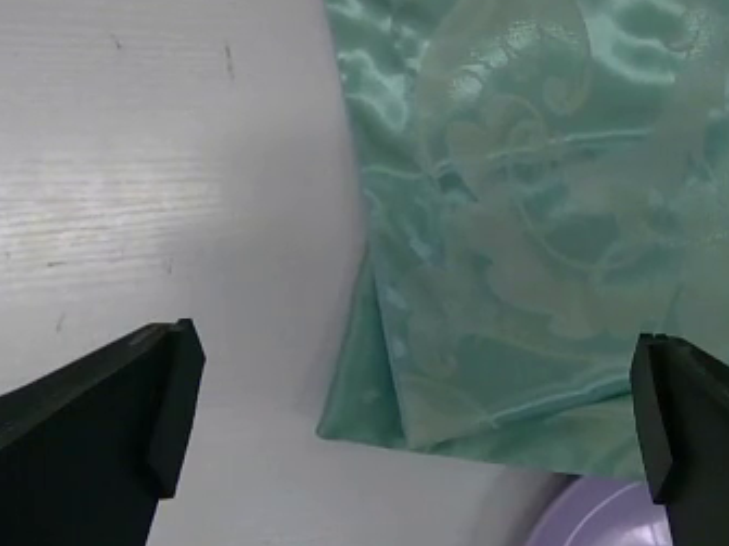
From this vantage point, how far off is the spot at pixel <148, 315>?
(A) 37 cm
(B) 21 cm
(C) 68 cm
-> A
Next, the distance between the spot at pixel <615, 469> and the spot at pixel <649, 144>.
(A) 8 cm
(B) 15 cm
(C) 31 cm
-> B
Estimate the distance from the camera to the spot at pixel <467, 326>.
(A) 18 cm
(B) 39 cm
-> B
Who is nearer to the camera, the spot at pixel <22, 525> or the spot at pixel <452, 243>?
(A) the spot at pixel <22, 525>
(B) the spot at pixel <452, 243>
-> A
